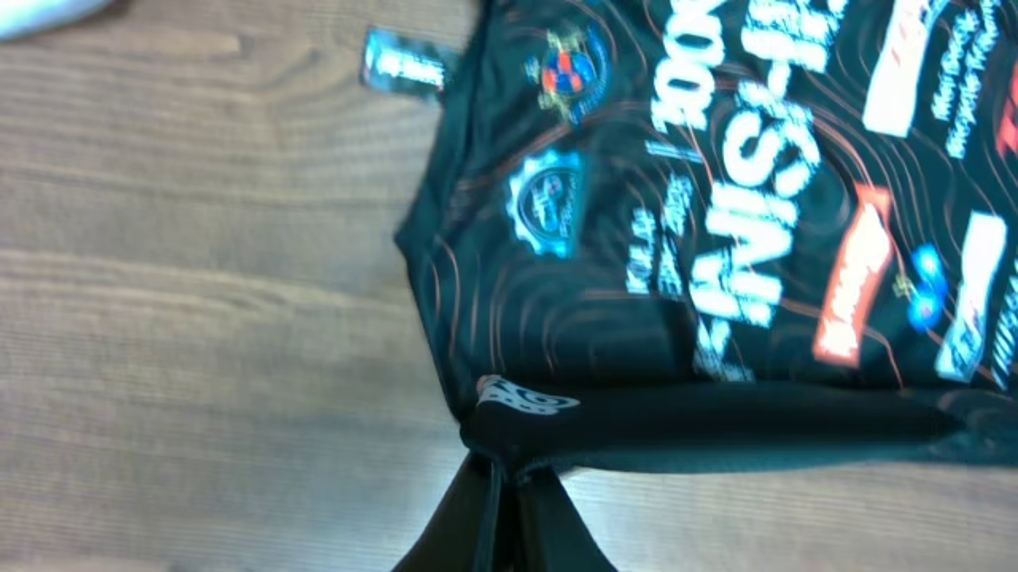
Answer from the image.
The width of the white-and-blue logo at pixel (546,183) is 40 millimeters.
The direct distance between the white-and-blue logo at pixel (546,183) and the black jersey at pixel (716,208) works out to 96 millimeters.
